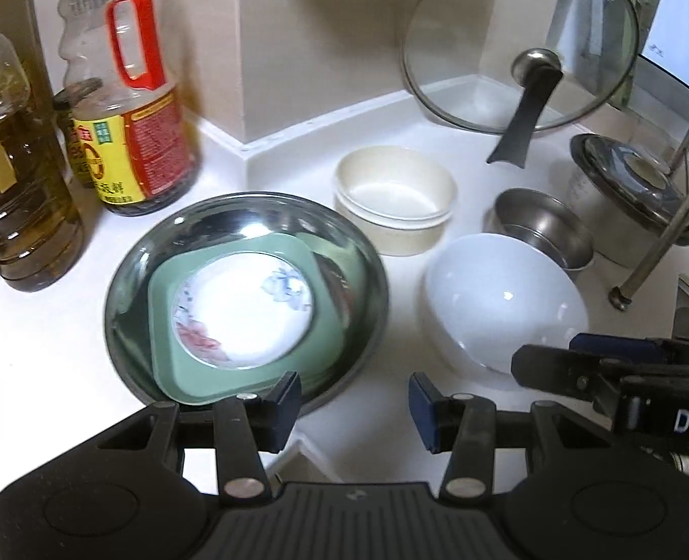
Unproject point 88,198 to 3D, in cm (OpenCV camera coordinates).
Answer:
(-31.0, -9.9, 37.6)

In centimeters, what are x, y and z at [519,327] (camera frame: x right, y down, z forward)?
(14.0, 3.8, 28.0)

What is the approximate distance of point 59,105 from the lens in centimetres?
29.8

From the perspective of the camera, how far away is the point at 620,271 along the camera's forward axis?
369 millimetres

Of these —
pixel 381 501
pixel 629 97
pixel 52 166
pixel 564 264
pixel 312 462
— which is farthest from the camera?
pixel 629 97

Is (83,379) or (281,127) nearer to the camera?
(83,379)

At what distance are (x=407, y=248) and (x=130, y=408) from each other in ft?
0.879

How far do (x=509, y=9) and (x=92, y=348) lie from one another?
72.9 cm

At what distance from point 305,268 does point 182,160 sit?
0.612 feet

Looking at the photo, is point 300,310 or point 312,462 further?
point 300,310

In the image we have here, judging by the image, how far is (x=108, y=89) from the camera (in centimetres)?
25.8

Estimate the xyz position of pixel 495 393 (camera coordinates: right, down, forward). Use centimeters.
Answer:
(11.3, 8.5, 25.9)

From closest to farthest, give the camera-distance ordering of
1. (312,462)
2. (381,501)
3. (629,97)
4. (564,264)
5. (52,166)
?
(381,501), (312,462), (52,166), (564,264), (629,97)

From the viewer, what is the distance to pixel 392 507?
0.054m

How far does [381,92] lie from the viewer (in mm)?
442

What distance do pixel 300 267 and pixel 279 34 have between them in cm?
21.5

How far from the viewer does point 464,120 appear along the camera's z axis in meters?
0.520

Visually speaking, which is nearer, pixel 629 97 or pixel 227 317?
pixel 227 317

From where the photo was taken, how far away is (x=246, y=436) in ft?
0.257

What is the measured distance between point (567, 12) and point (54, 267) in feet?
2.539

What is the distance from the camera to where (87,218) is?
35.5 centimetres

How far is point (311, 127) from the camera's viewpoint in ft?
1.253

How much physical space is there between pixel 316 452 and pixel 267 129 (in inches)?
11.66
